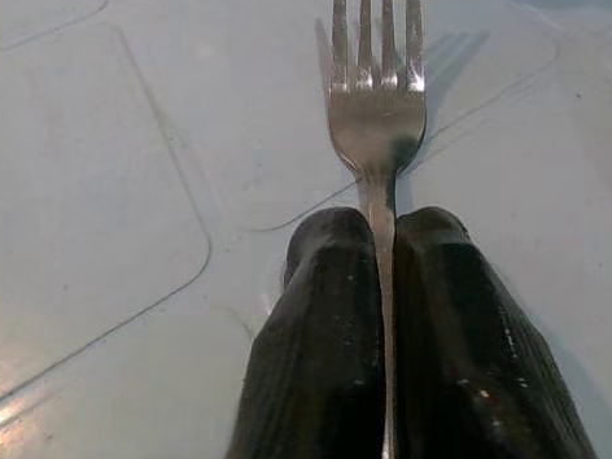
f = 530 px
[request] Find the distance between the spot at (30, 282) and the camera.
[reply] 11.8 cm
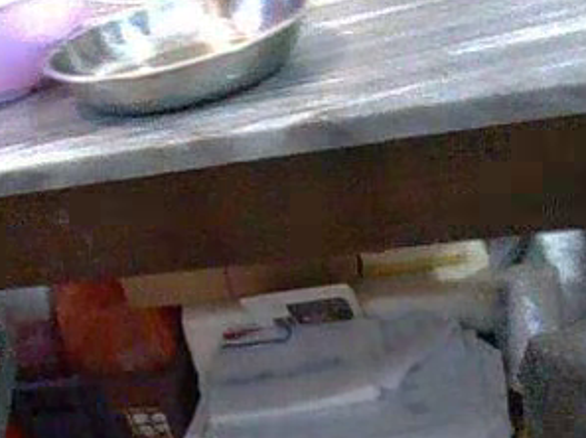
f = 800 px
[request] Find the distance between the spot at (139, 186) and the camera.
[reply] 43.0 cm
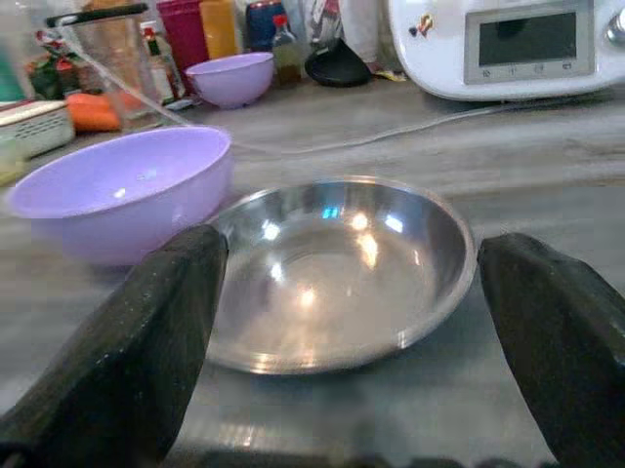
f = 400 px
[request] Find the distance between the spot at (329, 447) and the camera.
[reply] 13.7 cm
